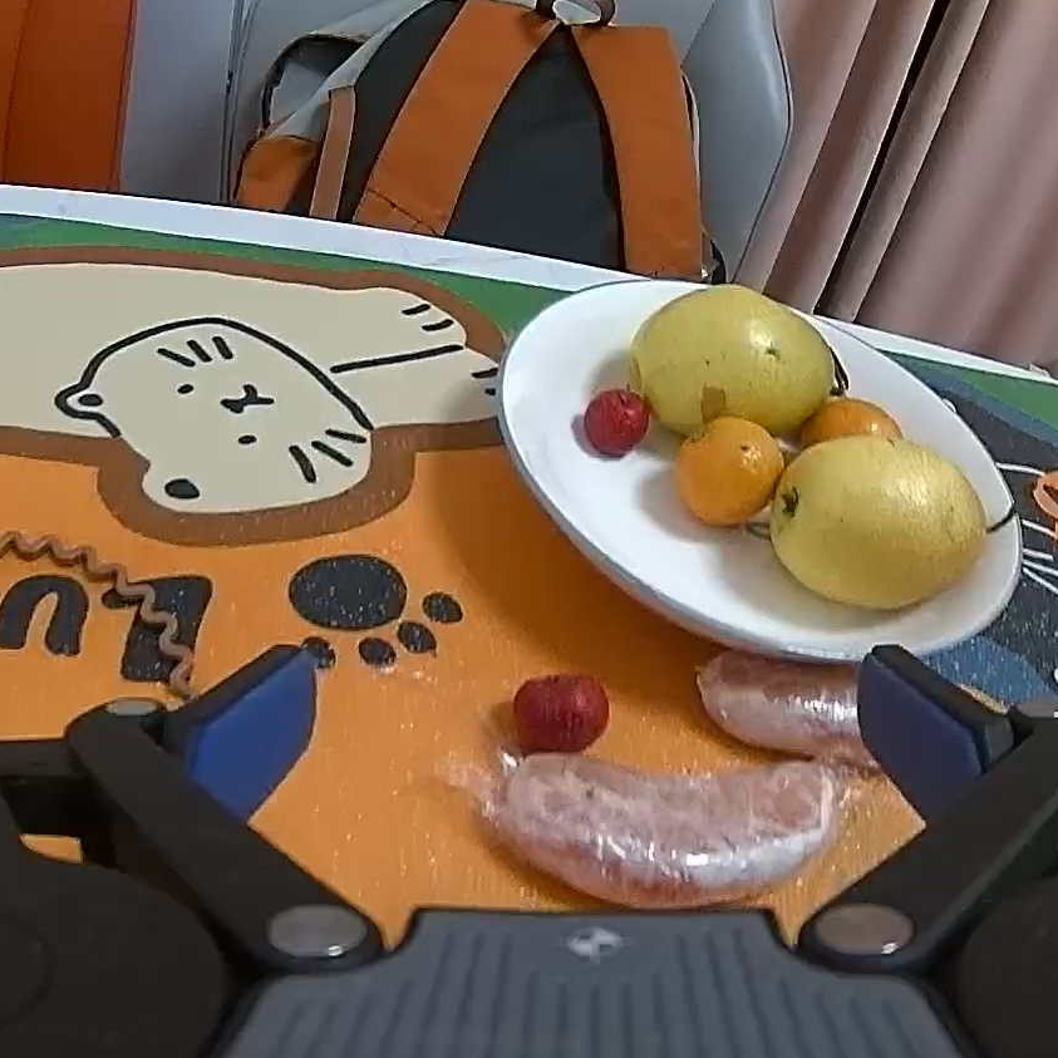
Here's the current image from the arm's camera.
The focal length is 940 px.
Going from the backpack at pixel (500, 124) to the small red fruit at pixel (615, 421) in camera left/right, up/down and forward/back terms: 77 millimeters right, 227 millimeters down and 321 millimeters back.
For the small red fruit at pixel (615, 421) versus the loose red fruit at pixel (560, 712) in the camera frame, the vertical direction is up.
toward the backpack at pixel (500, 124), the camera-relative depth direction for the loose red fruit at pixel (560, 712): farther
